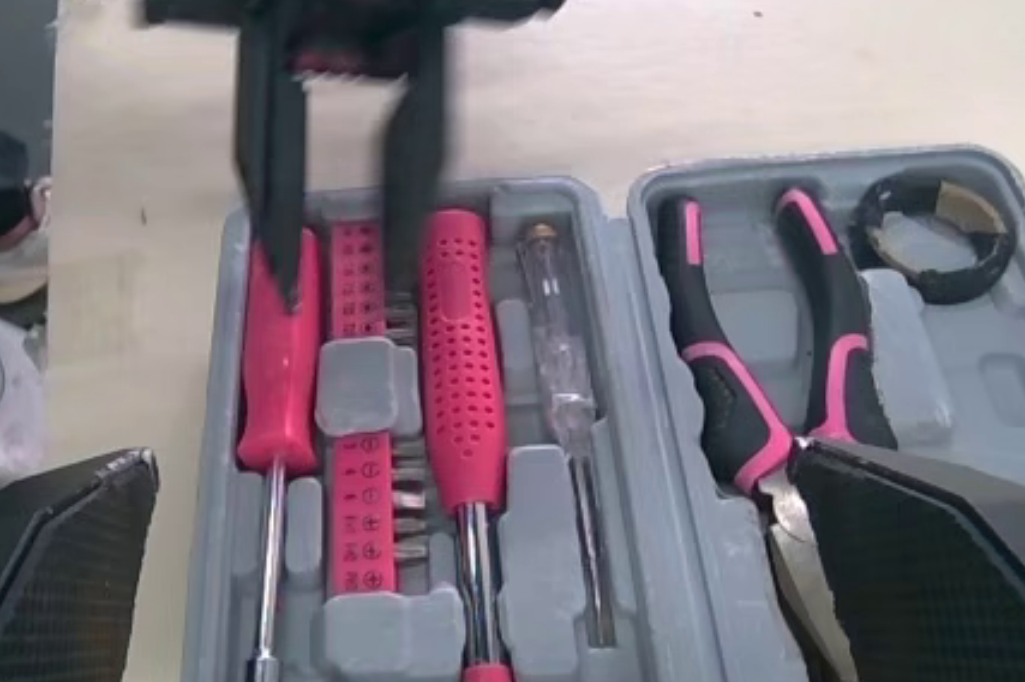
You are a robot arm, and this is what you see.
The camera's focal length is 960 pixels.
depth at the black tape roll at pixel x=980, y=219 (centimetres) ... 28.2
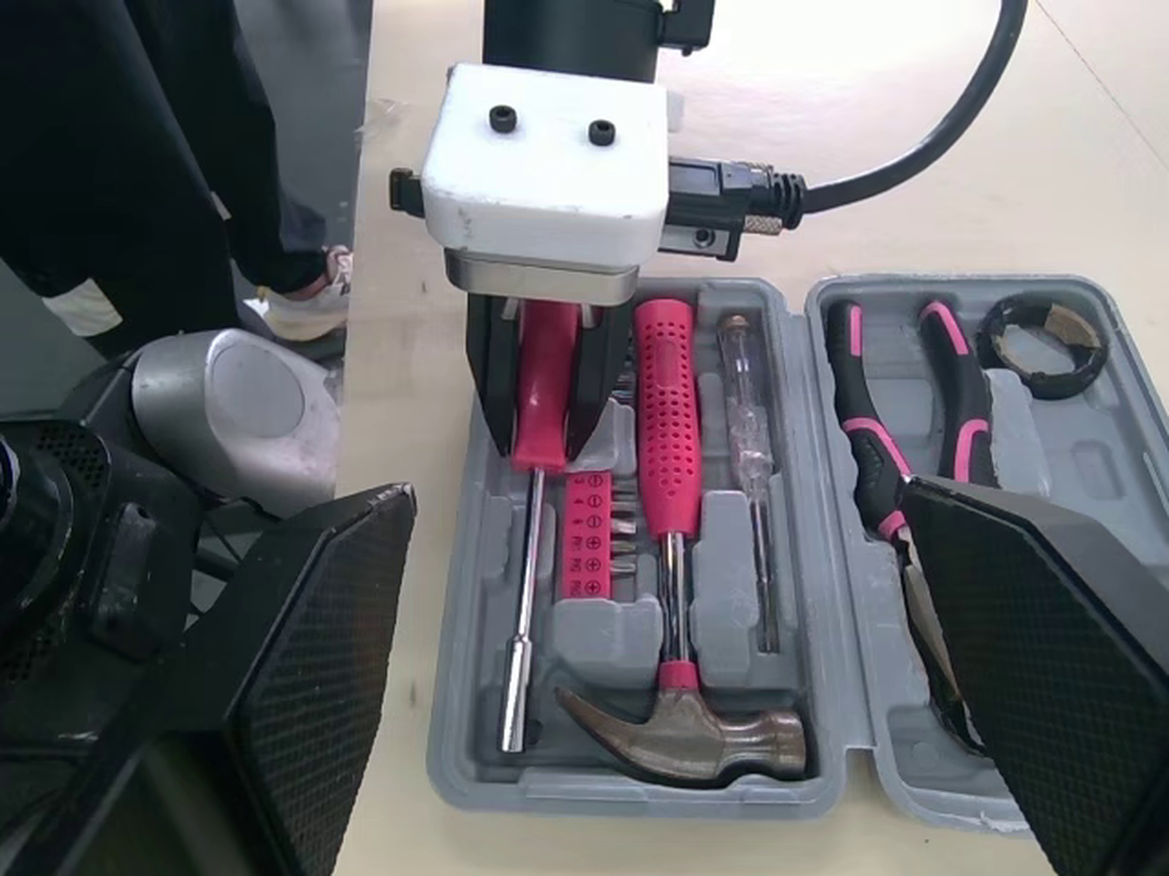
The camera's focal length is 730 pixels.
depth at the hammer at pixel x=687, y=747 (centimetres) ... 20.4
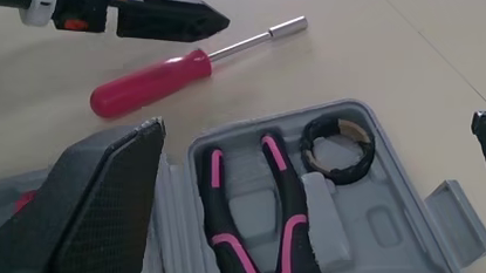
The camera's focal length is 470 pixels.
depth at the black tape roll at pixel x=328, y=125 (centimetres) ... 28.5
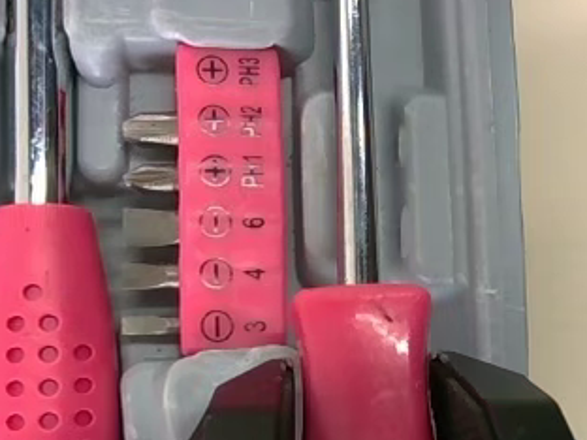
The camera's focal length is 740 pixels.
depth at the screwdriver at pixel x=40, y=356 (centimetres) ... 10.5
